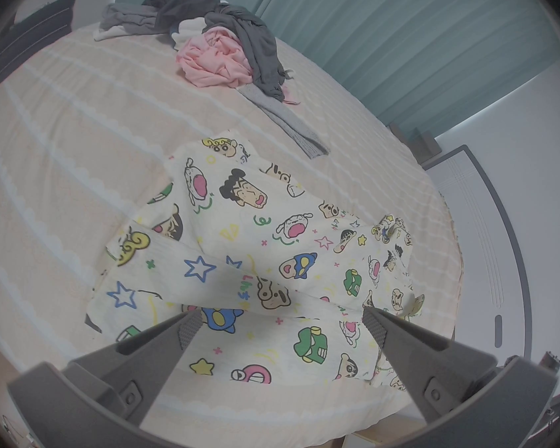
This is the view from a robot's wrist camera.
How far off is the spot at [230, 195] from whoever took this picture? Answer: 21.3 centimetres or so.
